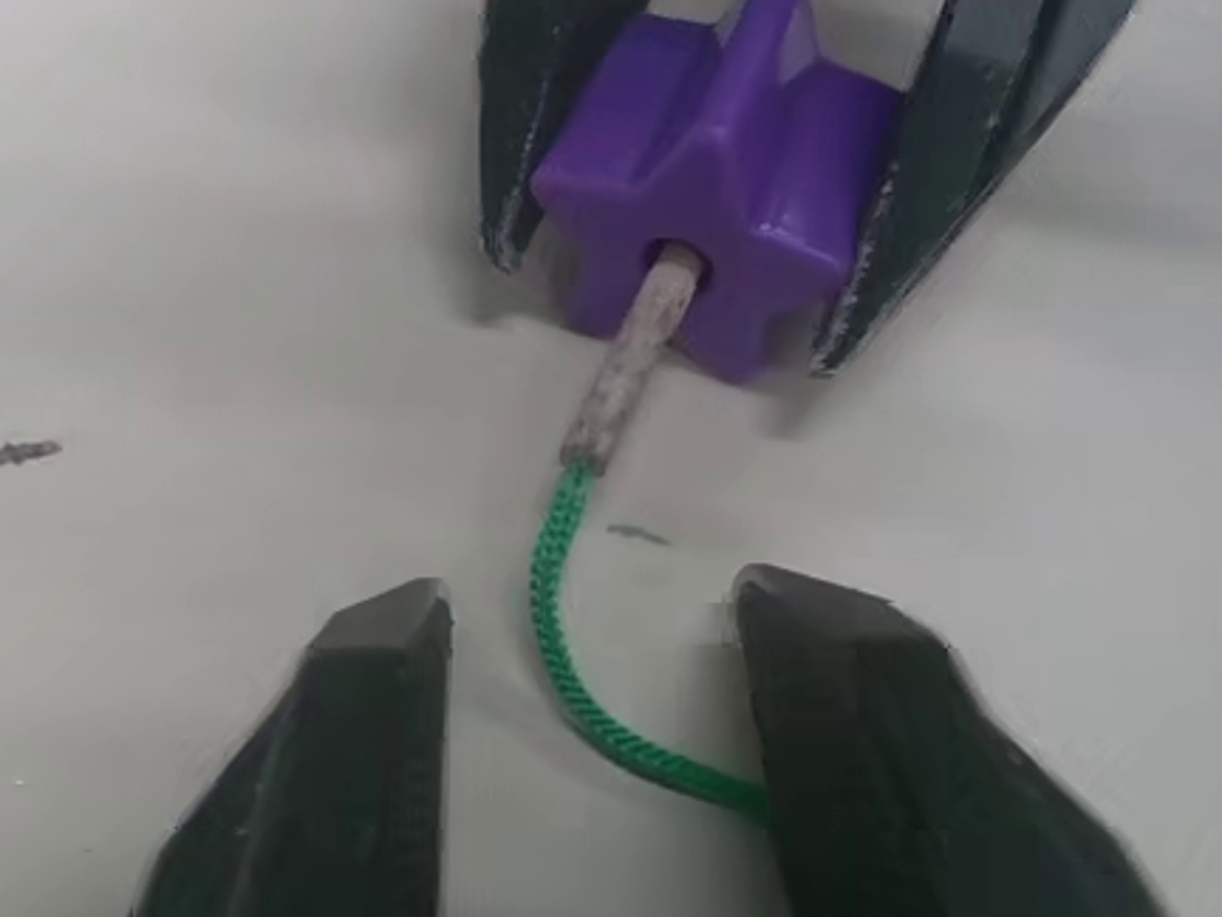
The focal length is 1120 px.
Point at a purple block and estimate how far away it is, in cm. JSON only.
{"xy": [722, 185], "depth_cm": 9.9}
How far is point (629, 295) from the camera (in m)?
0.113
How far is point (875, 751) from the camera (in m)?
0.068
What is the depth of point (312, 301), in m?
0.122
